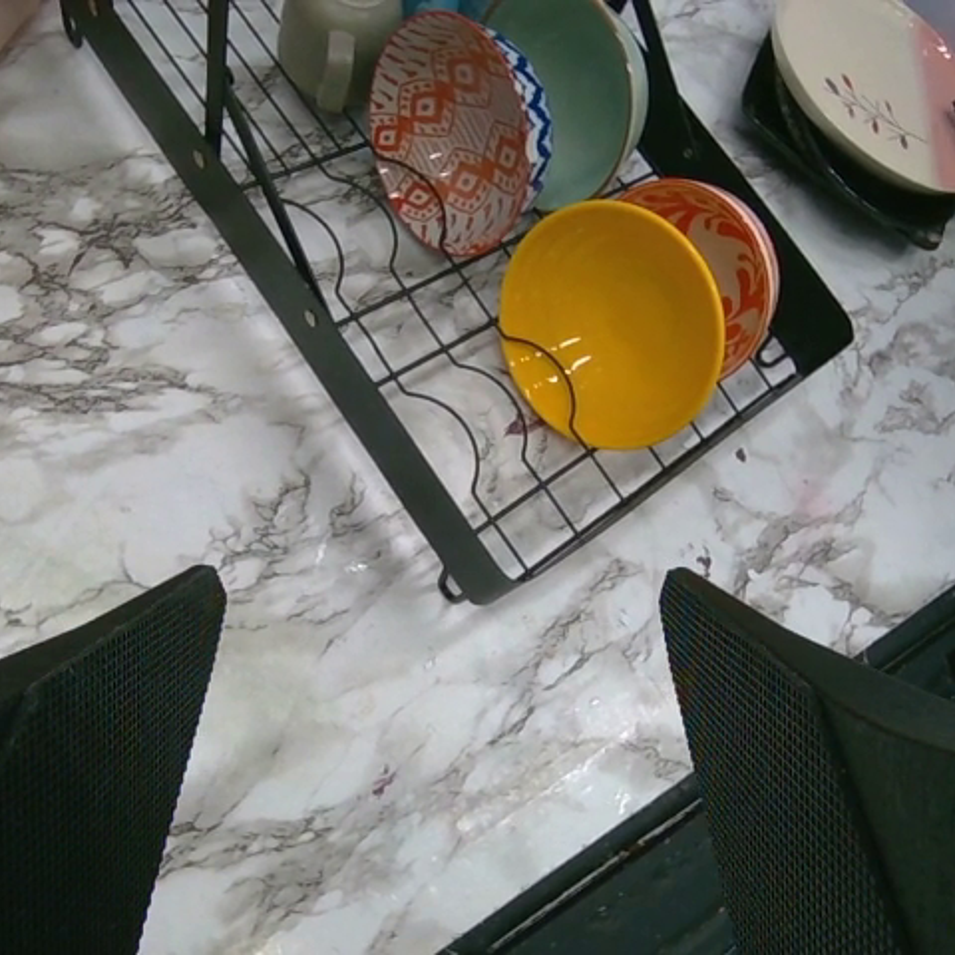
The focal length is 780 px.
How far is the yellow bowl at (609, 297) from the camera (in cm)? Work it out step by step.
Real size ≈ 12.4 cm
Edges: (611, 201), (611, 448)
Size in the image = 448 - 201 = 247 px
Depth = focal length · real size / size in the image = 780 · 12.4 / 247 = 39.2 cm
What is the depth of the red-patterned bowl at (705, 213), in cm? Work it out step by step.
Real size ≈ 9.4 cm
Edges: (672, 180), (763, 341)
Size in the image = √((763 - 672)² + (341 - 180)²) = 185 px
Depth = focal length · real size / size in the image = 780 · 9.4 / 185 = 39.6 cm
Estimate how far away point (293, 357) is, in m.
0.409
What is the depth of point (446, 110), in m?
0.430
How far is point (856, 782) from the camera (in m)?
0.073
